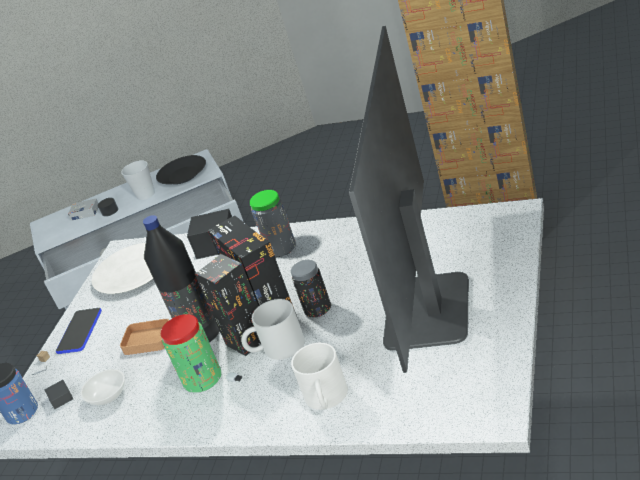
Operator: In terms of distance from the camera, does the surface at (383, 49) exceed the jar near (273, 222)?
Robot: No.
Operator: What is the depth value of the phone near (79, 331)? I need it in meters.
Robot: The depth at the phone near (79, 331) is 2.21 meters.
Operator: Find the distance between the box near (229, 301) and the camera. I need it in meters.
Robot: The estimated depth of the box near (229, 301) from the camera is 1.91 meters.
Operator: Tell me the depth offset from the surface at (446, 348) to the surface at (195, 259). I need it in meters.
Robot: Compared with the surface at (446, 348), the surface at (195, 259) is farther from the lens by 0.50 meters.
